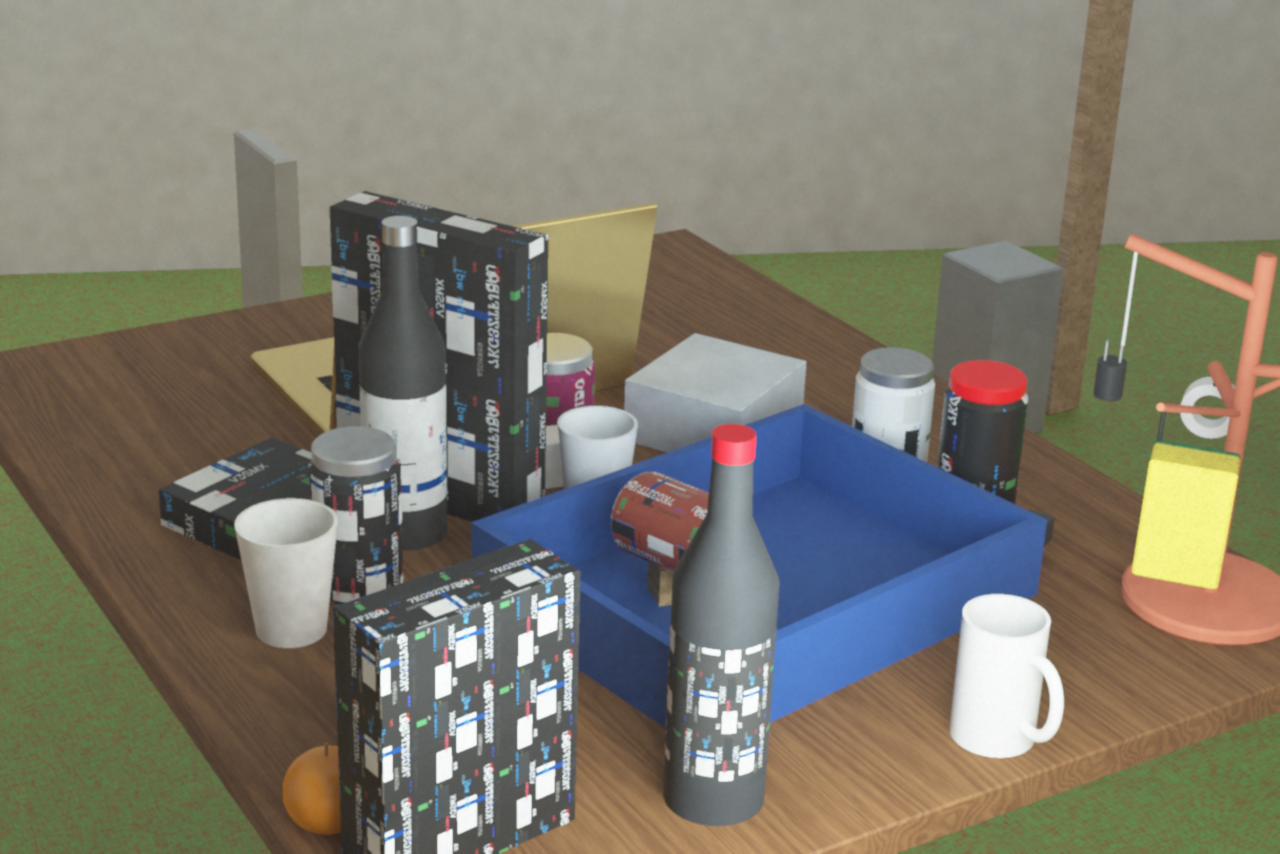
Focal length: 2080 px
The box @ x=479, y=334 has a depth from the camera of 1.84m.
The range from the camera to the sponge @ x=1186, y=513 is 1.59m.
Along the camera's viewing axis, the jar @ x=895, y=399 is 1.96m out.
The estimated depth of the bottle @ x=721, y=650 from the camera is 1.46m.
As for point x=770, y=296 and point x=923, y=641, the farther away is point x=770, y=296.
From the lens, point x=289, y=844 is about 1.48m away.
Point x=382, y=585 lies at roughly 1.78m from the camera.
